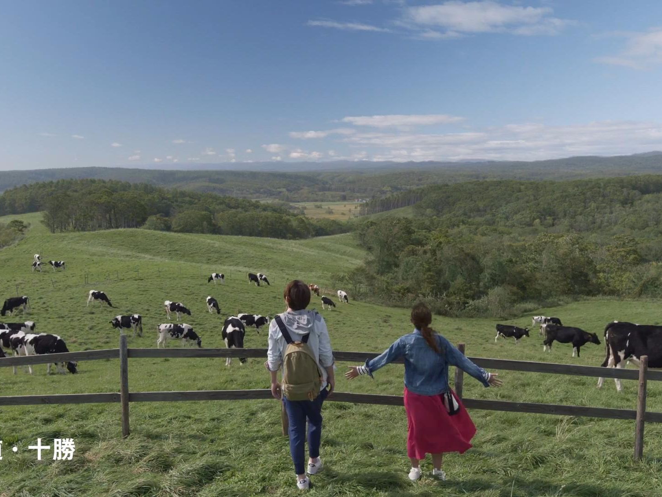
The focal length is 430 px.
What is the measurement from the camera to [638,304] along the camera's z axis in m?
36.5

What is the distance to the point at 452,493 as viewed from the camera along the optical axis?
17.9 ft

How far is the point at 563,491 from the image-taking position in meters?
5.61

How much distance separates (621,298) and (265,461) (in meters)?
44.5

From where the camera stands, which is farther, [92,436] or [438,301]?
[438,301]

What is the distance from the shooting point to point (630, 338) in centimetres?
1187

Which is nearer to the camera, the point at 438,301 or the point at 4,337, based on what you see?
the point at 4,337

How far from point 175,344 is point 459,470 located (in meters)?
17.6

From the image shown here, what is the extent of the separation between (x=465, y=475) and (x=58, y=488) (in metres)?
5.34

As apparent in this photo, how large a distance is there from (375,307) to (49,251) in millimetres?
42362

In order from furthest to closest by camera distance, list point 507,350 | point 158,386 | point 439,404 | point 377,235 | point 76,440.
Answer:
point 377,235, point 507,350, point 158,386, point 76,440, point 439,404

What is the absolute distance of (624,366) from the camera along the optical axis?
41.4 ft

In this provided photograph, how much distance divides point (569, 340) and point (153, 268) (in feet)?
113

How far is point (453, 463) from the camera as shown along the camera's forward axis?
6.29m

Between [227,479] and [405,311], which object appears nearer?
[227,479]

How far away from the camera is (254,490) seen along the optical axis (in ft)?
17.8

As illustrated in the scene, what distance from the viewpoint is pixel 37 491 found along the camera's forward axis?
5.38 meters

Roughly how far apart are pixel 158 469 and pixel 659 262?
7094 cm

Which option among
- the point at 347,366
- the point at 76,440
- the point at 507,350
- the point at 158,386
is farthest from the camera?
the point at 507,350

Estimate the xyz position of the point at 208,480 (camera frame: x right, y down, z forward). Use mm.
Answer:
(-1638, 3097, 5713)

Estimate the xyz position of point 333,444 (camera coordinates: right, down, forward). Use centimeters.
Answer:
(3, 314, 694)

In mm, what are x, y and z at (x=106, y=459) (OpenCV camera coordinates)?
(-3290, 3082, 6207)

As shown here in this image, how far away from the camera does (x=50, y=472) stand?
19.0 ft
